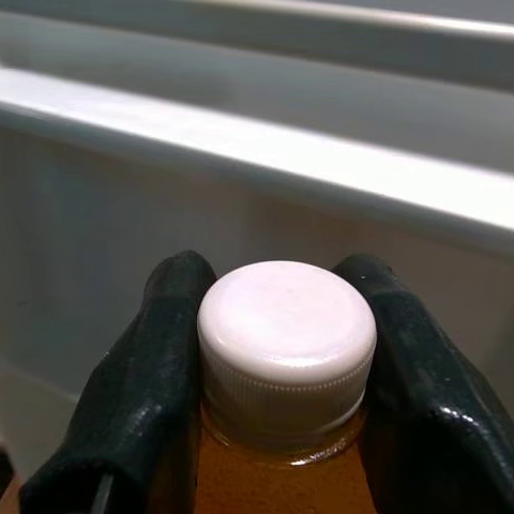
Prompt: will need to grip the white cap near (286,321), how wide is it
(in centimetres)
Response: 2.5

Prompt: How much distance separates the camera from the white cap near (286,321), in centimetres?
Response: 6.6

